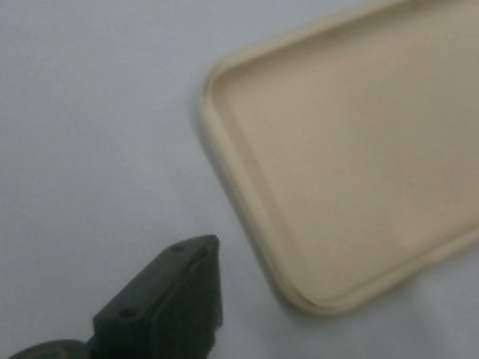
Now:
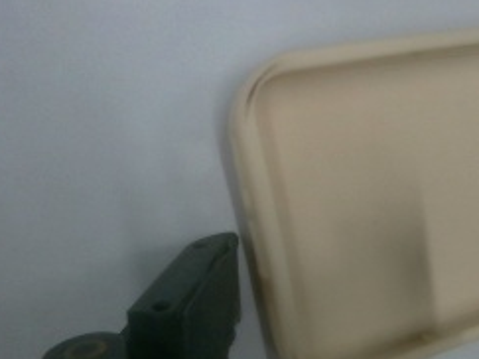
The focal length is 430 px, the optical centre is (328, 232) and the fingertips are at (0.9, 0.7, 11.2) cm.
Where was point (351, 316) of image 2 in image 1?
[341, 255]
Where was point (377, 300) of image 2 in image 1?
[360, 238]
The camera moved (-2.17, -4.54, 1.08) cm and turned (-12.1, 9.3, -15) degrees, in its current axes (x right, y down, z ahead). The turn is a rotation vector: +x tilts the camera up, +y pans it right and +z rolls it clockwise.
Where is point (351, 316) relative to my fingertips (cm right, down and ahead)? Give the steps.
Match in image 1: (341, 255)
Lens distortion: small
Corrected for the turn = (341, 255) rotated by (12.1, -9.3, 15) degrees = (277, 158)
Disparity in y = 158 - 316 = -158 px
Pixels from centre = 158 - 232 = -74 px
Depth = (focal length × move down - pixels from centre × move ahead) / disparity = (430 × (-4.54) - (-74) × 1.08) / (-158) = (-1952.2 - (-79.92)) / (-158) = -1872.28 / (-158) = 11.8 cm
Right of the camera = (x - centre x) × depth / focal length = (351 - 328) × 11.8 / 430 = 0.6 cm
Down from the camera = (y - centre y) × depth / focal length = (316 - 232) × 11.8 / 430 = 2.3 cm
From the fingertips = (right, down, depth) - fingertips = (0.6, 2.3, 11.8) - (0.9, 0.7, 11.2) = (-0.3, 1.6, 0.6) cm
Would the fingertips close on that exact spot? maybe
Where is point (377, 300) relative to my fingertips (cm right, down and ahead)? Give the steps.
Match in image 1: (360, 238)
Lens distortion: small
Corrected for the turn = (360, 238) rotated by (12.1, -9.3, 15) degrees = (300, 146)
Disparity in y = 146 - 300 = -154 px
Pixels from centre = 146 - 232 = -86 px
Depth = (focal length × move down - pixels from centre × move ahead) / disparity = (430 × (-4.54) - (-86) × 1.08) / (-154) = (-1952.2 - (-92.88)) / (-154) = -1859.32 / (-154) = 12.1 cm
Right of the camera = (x - centre x) × depth / focal length = (377 - 328) × 12.1 / 430 = 1.4 cm
Down from the camera = (y - centre y) × depth / focal length = (300 - 232) × 12.1 / 430 = 1.9 cm
From the fingertips = (right, down, depth) - fingertips = (1.4, 1.9, 12.1) - (0.9, 0.7, 11.2) = (0.5, 1.2, 0.9) cm
Would the fingertips close on that exact spot? maybe
